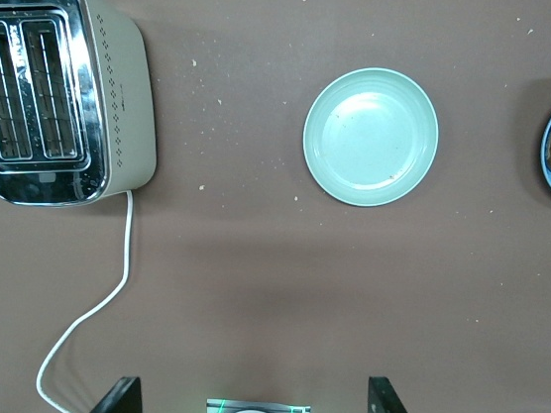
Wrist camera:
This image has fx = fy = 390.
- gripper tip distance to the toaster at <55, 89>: 429mm
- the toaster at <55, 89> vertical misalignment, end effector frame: 208mm up
